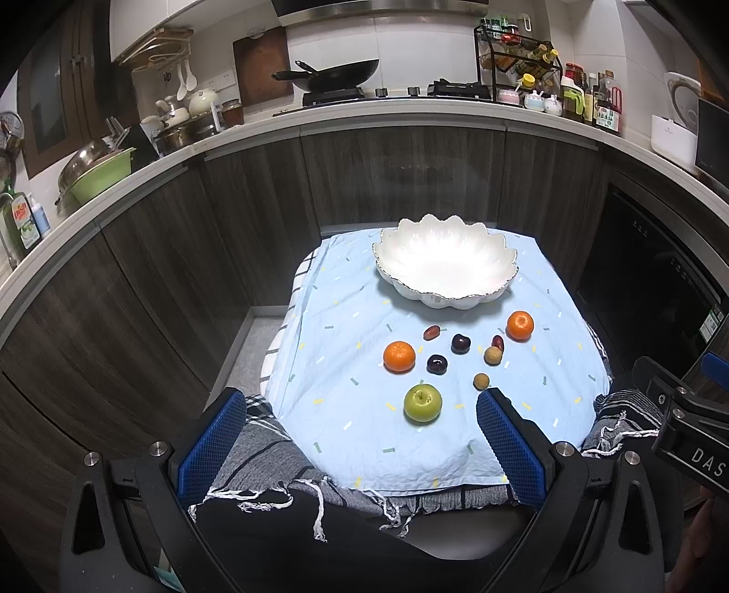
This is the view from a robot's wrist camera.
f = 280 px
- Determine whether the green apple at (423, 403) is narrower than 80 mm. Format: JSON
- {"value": true}
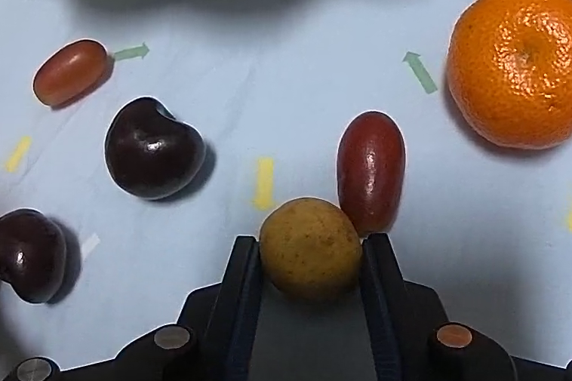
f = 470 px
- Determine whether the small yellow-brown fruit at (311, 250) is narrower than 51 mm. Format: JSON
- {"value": true}
